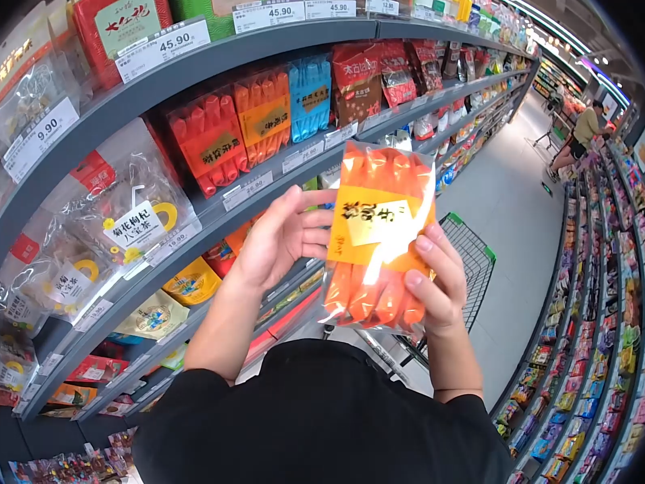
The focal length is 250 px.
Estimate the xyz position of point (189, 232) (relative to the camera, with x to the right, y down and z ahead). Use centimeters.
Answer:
(-21.9, -1.8, 36.5)

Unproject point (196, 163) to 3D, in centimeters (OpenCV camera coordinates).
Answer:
(-19.7, -12.7, 34.1)

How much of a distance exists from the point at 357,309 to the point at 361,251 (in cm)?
5.2

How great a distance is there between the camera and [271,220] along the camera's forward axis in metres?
0.249

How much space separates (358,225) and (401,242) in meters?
0.044

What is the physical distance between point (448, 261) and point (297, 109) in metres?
0.378

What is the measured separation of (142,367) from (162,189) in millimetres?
527

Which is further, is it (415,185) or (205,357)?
(205,357)

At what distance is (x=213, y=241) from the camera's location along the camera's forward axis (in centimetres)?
40.5

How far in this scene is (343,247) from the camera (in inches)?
8.86

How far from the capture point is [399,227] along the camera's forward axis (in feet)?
0.744

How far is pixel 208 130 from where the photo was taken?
31.6 cm

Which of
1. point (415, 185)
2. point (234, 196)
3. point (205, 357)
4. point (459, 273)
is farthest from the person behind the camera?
point (234, 196)

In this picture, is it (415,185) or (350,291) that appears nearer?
(350,291)

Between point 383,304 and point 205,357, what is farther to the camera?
point 205,357

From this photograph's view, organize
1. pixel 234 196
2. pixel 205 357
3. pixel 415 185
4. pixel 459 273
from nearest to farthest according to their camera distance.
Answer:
pixel 459 273 < pixel 415 185 < pixel 205 357 < pixel 234 196

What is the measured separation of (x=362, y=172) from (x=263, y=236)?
122mm

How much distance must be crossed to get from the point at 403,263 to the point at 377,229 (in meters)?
0.040

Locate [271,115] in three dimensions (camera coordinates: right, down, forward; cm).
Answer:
(-8.5, -22.0, 38.1)

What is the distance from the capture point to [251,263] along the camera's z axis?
0.267m

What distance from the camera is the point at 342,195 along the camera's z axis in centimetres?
23.7

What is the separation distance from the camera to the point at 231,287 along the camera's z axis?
29.0 centimetres

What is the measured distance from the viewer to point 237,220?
16.80 inches
